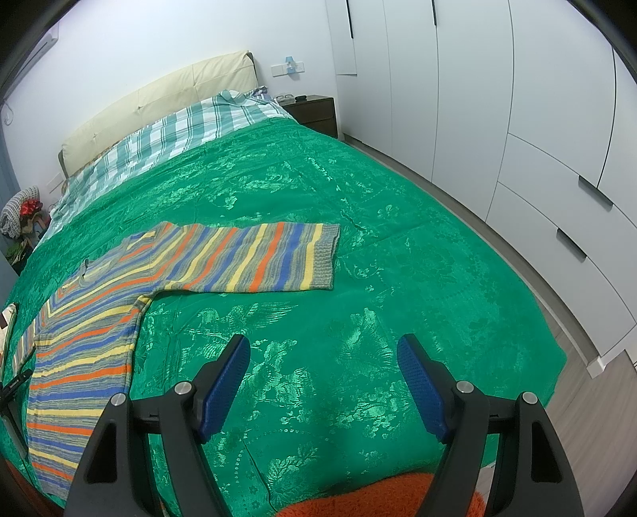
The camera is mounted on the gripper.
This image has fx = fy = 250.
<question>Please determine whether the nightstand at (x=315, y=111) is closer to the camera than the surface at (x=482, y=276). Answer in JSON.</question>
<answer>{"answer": false}</answer>
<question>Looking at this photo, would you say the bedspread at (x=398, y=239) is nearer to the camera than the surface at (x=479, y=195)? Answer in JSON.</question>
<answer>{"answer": true}</answer>
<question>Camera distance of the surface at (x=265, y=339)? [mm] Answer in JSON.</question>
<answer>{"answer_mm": 219}</answer>
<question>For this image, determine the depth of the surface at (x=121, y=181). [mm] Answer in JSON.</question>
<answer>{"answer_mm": 832}</answer>
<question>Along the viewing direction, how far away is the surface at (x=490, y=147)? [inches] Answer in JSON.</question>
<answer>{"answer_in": 26.6}</answer>
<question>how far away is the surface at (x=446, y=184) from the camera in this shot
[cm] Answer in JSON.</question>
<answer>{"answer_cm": 102.1}</answer>
